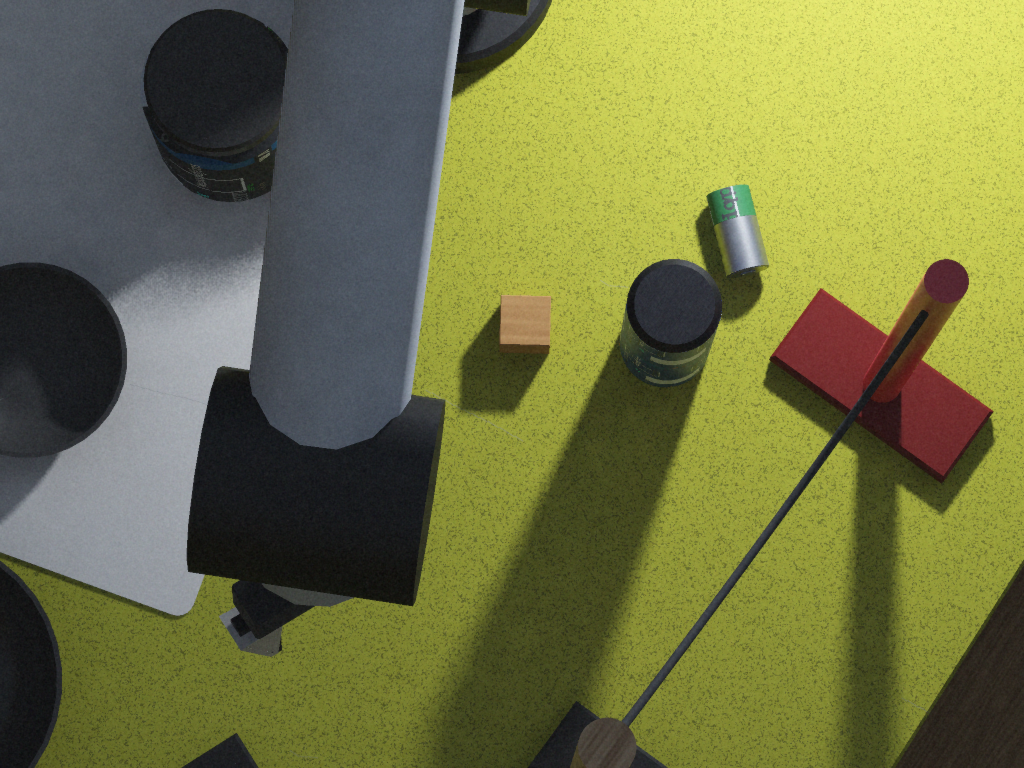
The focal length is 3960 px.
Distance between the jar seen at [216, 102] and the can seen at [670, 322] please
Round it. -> 28 cm
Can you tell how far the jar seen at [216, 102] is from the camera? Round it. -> 222 cm
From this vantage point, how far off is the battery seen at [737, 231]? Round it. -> 231 cm
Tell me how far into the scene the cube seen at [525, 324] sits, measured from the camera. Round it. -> 230 cm
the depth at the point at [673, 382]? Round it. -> 230 cm
